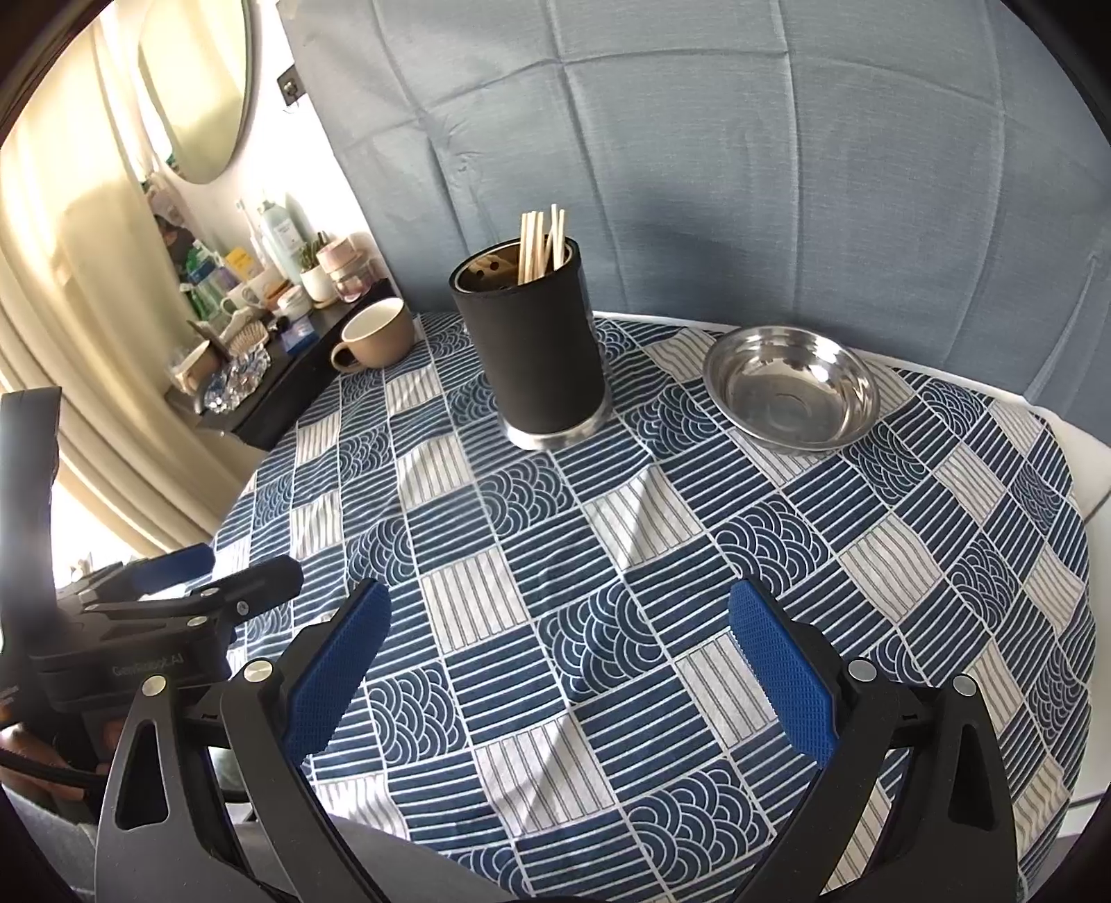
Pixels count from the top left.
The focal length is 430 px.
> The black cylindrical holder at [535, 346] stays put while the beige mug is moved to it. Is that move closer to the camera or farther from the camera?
closer
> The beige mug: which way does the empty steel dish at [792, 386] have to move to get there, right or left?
left
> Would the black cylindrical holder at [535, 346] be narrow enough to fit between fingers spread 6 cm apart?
Nope
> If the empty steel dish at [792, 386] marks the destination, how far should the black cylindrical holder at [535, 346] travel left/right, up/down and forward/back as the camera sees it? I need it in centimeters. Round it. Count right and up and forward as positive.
25, -1, 5
